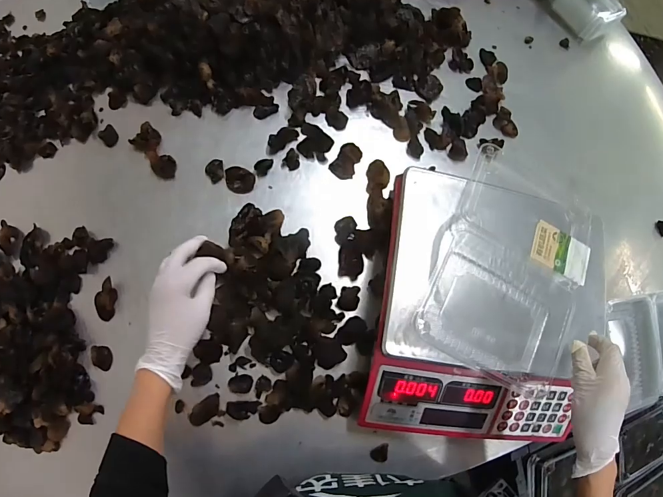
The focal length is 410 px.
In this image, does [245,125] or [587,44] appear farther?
[587,44]

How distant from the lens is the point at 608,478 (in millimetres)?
282

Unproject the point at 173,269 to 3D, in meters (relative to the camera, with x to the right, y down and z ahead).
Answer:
(-0.167, 0.021, 0.413)

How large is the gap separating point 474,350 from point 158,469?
36.2 centimetres

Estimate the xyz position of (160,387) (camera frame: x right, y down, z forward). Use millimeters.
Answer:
(-167, 134, 358)

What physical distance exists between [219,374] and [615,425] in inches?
18.42

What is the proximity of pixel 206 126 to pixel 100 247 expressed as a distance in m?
0.247

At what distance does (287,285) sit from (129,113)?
0.409 metres

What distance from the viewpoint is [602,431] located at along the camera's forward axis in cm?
29.7

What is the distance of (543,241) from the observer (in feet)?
1.523

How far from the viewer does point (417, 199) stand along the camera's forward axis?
0.465 meters

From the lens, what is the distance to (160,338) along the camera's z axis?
377mm

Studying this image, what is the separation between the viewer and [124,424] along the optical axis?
13.57 inches

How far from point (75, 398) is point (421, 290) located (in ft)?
1.546

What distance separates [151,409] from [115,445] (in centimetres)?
6.1

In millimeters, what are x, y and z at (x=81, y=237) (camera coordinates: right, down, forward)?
(-369, -21, 524)

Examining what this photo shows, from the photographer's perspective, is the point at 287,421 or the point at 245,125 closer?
the point at 287,421

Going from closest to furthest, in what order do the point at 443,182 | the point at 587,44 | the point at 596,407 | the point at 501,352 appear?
the point at 596,407
the point at 501,352
the point at 443,182
the point at 587,44

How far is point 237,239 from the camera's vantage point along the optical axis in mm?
522

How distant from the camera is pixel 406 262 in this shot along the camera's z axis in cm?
44.3

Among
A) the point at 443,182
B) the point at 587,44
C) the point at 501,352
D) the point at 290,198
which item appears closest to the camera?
the point at 501,352

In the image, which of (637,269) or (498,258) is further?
(637,269)

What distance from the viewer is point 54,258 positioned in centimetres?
49.9
